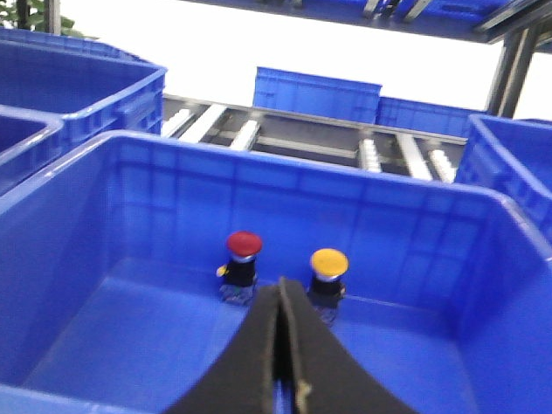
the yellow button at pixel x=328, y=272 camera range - 41.6 cm
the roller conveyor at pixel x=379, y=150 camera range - 100.2 cm
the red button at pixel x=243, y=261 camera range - 43.5 cm
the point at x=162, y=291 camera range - 46.6 cm
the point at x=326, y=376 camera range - 7.3 cm
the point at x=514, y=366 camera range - 34.6 cm
